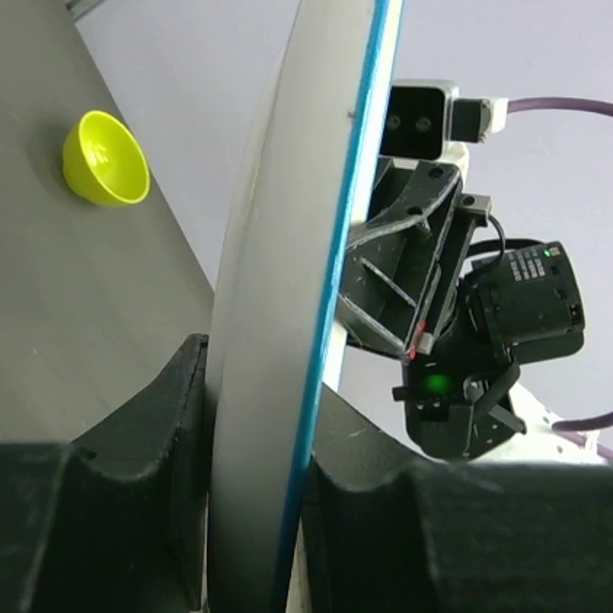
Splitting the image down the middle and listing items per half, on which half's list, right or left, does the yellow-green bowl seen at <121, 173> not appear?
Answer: right
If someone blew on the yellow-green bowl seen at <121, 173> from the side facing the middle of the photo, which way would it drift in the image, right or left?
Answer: left
